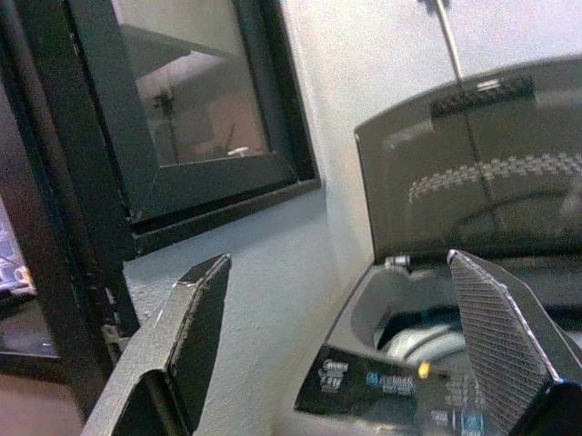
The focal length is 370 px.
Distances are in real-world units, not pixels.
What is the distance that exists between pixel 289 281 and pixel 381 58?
1.639ft

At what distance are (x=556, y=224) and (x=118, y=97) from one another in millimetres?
633

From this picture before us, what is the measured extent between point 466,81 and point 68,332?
2.089ft

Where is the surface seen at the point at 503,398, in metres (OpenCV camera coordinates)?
(0.046, 0.040, 0.082)

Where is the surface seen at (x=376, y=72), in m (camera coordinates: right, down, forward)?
(0.174, -0.310, 0.788)

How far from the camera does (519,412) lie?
7.5 centimetres

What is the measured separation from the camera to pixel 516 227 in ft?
1.90

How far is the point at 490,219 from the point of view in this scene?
1.952 feet

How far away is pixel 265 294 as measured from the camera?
607 millimetres

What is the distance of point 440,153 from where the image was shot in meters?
0.61

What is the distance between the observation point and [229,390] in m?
0.49

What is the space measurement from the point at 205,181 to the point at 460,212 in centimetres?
42.1

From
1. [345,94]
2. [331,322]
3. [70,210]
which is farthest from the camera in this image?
[345,94]

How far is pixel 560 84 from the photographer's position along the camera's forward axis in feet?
1.70

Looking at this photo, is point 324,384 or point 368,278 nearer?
point 324,384

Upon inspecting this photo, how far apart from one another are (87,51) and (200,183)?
228mm

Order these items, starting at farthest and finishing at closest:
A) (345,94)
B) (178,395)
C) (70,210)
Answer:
(345,94)
(70,210)
(178,395)

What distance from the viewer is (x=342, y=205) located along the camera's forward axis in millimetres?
881

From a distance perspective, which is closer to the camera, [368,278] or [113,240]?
[113,240]

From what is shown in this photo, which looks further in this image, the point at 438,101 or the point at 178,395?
the point at 438,101

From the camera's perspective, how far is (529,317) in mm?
78

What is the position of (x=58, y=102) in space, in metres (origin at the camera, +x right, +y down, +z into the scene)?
(-0.236, -0.116, 0.370)

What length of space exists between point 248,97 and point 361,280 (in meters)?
0.44
